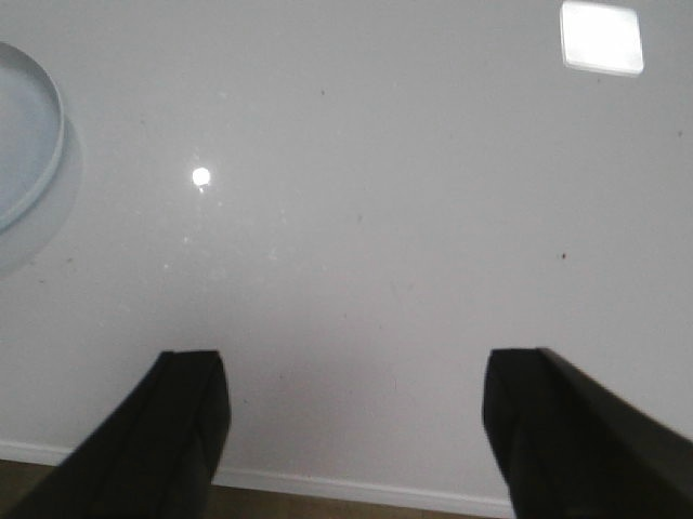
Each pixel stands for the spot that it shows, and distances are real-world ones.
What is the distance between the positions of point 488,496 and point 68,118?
0.392 meters

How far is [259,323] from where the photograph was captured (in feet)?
1.147

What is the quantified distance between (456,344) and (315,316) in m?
0.095

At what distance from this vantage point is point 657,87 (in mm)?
467

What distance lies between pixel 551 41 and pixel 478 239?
21.8cm

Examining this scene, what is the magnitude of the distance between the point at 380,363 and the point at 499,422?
0.248 metres

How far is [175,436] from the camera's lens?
0.084 meters

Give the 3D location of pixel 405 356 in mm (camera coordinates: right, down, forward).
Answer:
(41, 71, 348)

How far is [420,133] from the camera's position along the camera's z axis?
1.396ft

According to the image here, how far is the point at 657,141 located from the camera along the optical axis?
17.36 inches

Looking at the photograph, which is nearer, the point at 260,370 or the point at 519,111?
the point at 260,370

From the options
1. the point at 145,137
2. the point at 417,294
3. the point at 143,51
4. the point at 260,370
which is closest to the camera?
the point at 260,370

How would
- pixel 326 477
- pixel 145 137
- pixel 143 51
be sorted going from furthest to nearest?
1. pixel 143 51
2. pixel 145 137
3. pixel 326 477

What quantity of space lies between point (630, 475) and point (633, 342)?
1.093ft

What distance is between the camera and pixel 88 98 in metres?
0.415

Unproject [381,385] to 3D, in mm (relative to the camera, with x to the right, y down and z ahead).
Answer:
(25, 88, 339)

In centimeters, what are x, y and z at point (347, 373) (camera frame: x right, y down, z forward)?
(0.3, 8.1, 34.0)

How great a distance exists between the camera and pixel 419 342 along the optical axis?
13.88 inches

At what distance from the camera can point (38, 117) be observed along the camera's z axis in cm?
40.4

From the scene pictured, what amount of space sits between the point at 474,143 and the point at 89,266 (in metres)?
0.298

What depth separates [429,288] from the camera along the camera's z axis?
0.369m

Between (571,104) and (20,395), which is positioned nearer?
(20,395)

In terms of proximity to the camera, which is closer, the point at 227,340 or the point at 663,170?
the point at 227,340
